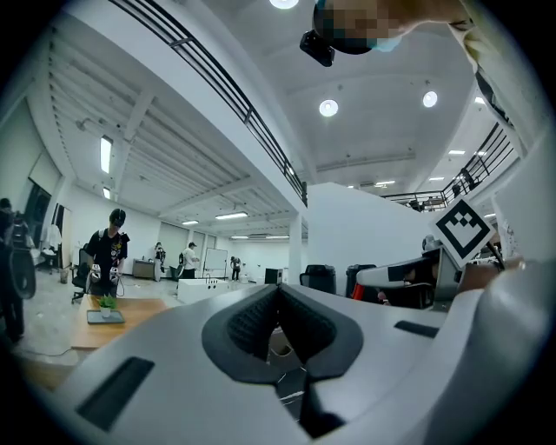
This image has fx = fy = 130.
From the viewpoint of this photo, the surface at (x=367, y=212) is 3.45m away.
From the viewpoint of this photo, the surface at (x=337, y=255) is 3.36m away.
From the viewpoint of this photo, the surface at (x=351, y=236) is 3.40m away.
